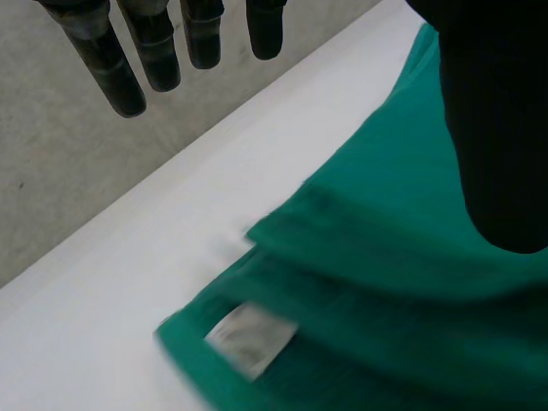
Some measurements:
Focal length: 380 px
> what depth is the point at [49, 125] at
That's 0.566 m.
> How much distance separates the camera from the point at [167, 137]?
Estimated at 0.652 m.
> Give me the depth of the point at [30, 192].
Close to 0.569 m.
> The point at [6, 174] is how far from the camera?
Its depth is about 0.550 m.
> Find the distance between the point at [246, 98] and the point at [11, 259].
Looks like 0.461 m.
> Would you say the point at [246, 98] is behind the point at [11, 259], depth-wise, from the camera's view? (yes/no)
Yes
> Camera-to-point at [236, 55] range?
Its depth is about 0.686 m.
